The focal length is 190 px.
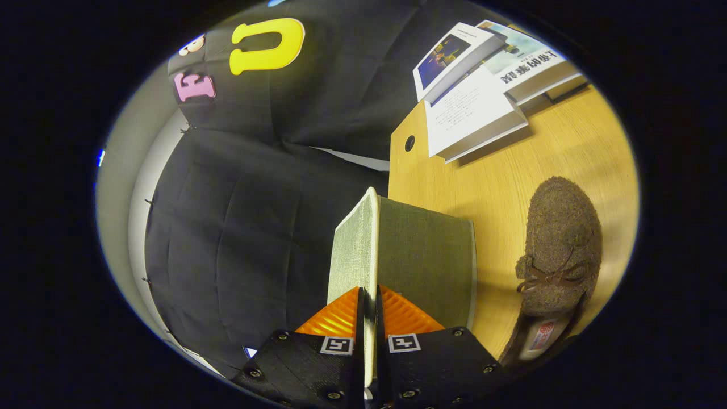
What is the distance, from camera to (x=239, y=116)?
63.2 centimetres

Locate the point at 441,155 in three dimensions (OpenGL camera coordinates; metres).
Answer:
(0.119, 0.106, -0.278)

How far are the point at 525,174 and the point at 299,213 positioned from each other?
0.818 m

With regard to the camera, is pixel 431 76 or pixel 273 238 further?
pixel 273 238

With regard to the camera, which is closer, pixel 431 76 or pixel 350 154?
pixel 431 76

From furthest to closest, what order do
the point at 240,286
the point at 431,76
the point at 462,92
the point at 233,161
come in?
1. the point at 233,161
2. the point at 240,286
3. the point at 431,76
4. the point at 462,92

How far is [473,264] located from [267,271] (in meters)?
0.778

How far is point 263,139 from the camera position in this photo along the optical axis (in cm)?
78.5

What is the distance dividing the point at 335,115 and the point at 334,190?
1.330 ft

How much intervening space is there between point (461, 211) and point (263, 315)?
2.938 feet

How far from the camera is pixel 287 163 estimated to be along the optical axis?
82.8 centimetres

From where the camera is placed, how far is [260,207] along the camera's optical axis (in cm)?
73.7

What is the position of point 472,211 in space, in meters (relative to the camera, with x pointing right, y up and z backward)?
(0.166, 0.000, -0.267)

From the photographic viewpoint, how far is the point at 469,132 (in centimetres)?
20.0

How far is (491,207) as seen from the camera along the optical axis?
0.759ft

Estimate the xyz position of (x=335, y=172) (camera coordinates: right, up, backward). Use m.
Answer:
(-0.171, 0.229, -0.913)

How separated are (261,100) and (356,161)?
2.115 feet

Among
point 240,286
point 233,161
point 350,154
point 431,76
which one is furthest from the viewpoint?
point 350,154

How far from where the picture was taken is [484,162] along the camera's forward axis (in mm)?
252

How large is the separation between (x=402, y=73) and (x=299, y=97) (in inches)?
15.71

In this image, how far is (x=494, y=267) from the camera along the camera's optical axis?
201 millimetres

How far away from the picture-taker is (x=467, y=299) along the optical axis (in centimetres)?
20.7

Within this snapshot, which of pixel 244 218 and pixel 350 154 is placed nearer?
pixel 244 218
